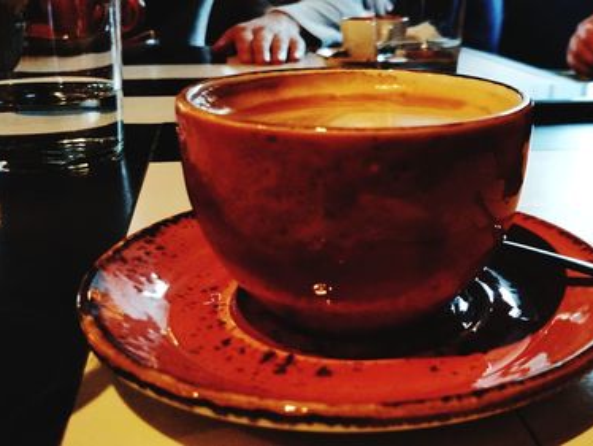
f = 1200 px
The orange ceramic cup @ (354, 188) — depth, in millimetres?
Roughly 335 mm from the viewpoint.
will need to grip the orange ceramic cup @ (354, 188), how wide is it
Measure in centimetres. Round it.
I'd say 10 cm.
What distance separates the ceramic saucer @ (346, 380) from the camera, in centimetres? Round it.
Roughly 34 cm.
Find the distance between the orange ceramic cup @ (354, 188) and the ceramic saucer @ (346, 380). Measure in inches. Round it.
The distance is about 2 in.
